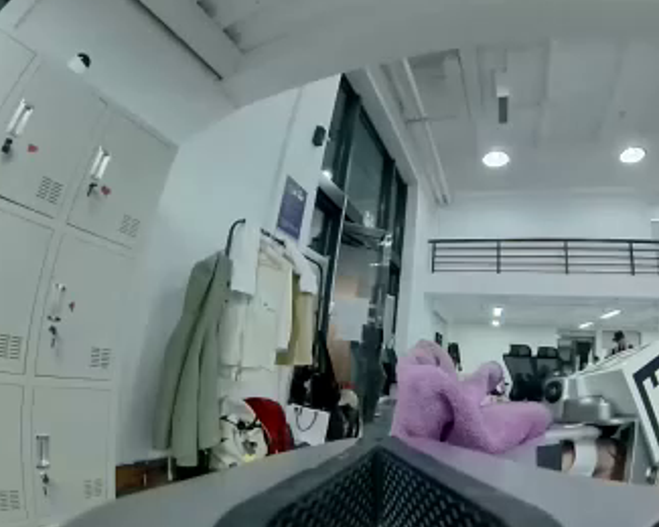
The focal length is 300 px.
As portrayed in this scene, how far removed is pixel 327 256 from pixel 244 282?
205.2cm

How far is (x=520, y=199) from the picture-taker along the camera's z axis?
5.595 meters

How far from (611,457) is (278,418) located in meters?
2.060

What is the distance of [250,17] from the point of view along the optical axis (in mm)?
1609

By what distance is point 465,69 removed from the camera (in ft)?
12.739

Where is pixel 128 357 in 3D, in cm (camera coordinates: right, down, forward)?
(-99.9, 44.0, 136.0)

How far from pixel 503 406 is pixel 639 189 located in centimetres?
731.4

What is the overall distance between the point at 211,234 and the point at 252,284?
1.447 feet

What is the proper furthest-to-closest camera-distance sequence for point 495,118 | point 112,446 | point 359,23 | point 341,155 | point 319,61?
point 495,118 → point 341,155 → point 319,61 → point 359,23 → point 112,446

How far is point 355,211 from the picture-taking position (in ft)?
13.660

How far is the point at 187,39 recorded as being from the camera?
62.30 inches

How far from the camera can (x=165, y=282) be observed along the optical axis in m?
1.586

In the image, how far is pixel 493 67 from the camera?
12.011 ft

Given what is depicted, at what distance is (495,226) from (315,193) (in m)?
4.489

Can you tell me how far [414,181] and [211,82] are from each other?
468.8cm

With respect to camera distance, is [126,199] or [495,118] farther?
[495,118]

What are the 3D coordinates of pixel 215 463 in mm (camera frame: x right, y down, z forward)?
(-620, 1018, 1382)

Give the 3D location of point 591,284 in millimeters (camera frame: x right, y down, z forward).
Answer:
(4815, 311, 4445)

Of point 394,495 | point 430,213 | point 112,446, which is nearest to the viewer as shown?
point 394,495

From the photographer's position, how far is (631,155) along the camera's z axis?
3663 mm

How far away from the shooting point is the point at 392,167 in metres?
5.418

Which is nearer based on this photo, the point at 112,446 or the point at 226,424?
the point at 112,446
